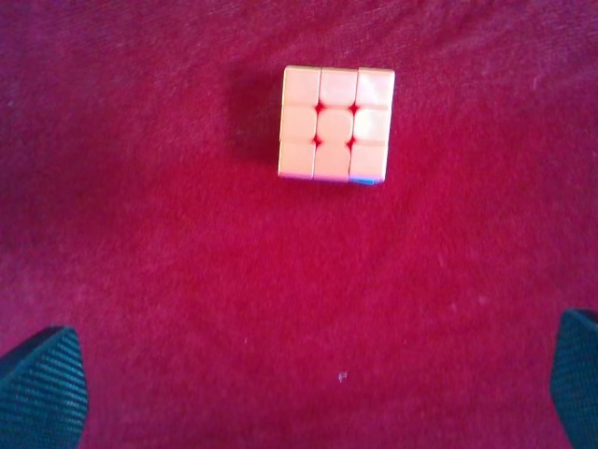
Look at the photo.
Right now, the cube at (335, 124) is 189mm from the gripper tips.
